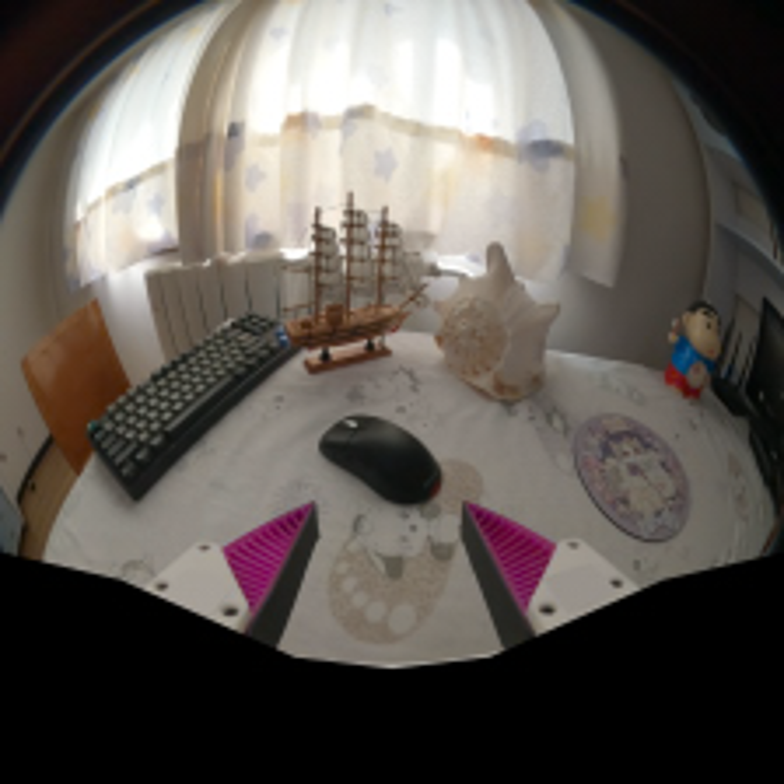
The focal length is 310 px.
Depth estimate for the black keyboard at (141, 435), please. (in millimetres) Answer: approximately 238 millimetres
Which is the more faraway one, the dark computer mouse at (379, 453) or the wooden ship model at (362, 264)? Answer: the wooden ship model
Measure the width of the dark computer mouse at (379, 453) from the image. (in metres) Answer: approximately 0.054 metres
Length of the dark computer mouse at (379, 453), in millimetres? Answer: approximately 118 millimetres
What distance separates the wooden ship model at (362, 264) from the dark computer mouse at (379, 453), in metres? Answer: approximately 0.242 metres
